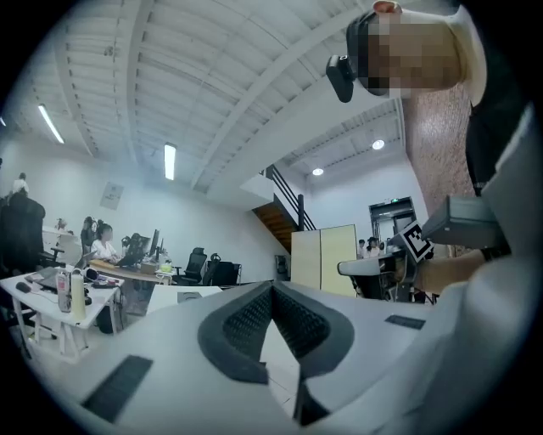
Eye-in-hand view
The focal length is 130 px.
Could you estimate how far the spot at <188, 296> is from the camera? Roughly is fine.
about 3 ft
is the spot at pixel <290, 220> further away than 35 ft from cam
no
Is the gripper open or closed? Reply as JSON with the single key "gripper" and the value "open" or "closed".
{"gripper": "open"}
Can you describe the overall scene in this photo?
This is a wide fisheye view of an office or workshop with white walls and a high white ceiling, with a gripper's dark jaws in the foreground. Desks with assorted items and people sit in the background, along with a staircase and a cream folding screen or panel. On the right, a person with a pixelated face and a dark device on their head leans into view.
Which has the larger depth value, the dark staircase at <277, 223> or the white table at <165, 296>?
the dark staircase
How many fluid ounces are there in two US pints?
There are 32 US fluid ounces in two US pints.
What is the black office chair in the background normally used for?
Sitting on at a desk
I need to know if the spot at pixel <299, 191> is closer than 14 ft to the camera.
no
